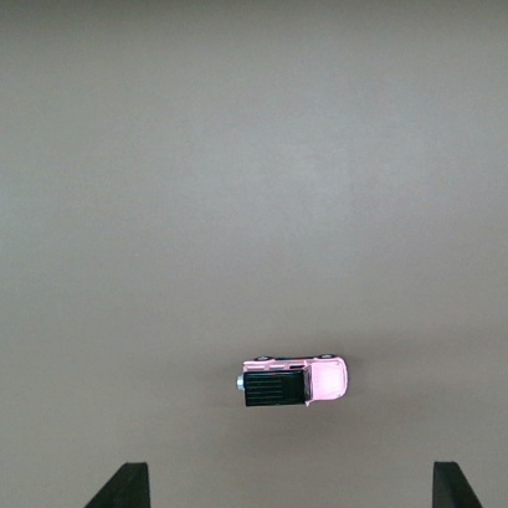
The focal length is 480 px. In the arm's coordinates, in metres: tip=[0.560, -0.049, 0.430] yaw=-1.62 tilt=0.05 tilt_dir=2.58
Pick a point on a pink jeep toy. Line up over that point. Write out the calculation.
Pink jeep toy: at (271, 381)
Going straight down, the gripper lands at: (323, 295)
Error right in the picture: about -0.061 m
Error up in the picture: about -0.092 m
Picture right, in the arm's axes = (cos(yaw), sin(yaw)) = (cos(-1.62), sin(-1.62)) = (-0.049, -0.999)
Picture up, in the arm's axes = (-sin(yaw), cos(yaw)) = (0.999, -0.049)
Move = error right * picture right + error up * picture up = -0.061 * (-0.049, -0.999) + (-0.092) * (0.999, -0.049) = (-0.089, 0.065) m
Target = tip + move = (0.560, -0.049) + (-0.089, 0.065) = (0.471, 0.016) m
Length of the move = sqrt((-0.089)^2 + 0.065^2) = 0.110 m
Lined up before the move (within 0.02 m)? 0.110 >= 0.02, so no
